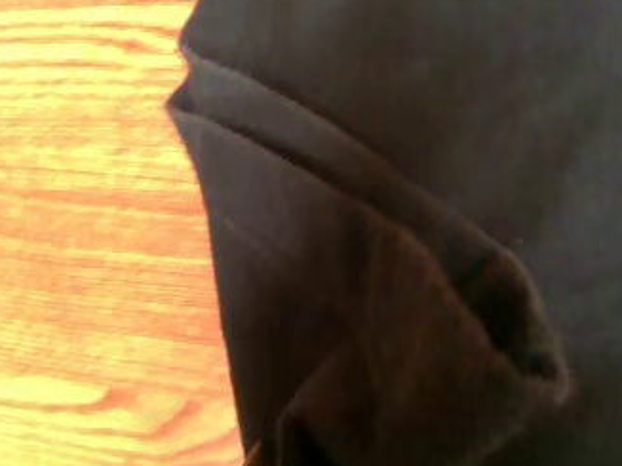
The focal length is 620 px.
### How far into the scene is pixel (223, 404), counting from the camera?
The camera is 26.2 cm from pixel (223, 404).

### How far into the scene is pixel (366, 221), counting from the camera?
The camera is 22.6 cm from pixel (366, 221).

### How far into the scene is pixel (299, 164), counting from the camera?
The camera is 23.0 cm from pixel (299, 164).

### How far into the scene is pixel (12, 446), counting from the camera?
The camera is 29.6 cm from pixel (12, 446).

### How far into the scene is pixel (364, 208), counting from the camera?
The camera is 22.6 cm from pixel (364, 208).

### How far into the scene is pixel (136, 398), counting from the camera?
The camera is 27.2 cm from pixel (136, 398).

